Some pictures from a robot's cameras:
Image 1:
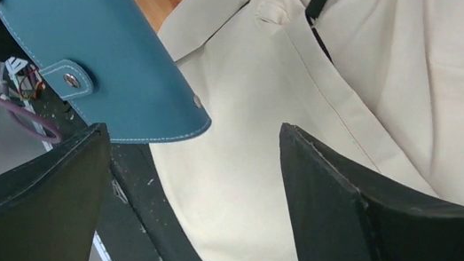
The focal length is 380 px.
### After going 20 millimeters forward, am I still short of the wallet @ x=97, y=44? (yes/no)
Yes

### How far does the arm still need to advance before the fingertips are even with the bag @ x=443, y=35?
93 millimeters

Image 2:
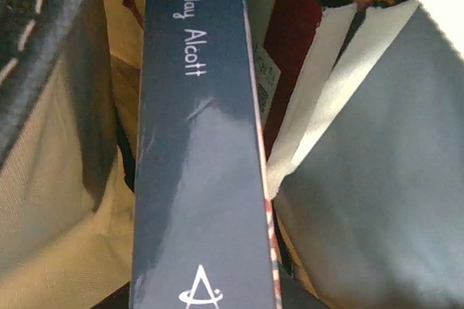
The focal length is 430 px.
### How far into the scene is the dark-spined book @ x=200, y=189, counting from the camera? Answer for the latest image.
82 millimeters

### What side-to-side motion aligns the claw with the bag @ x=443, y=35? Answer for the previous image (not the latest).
Right by 161 millimeters

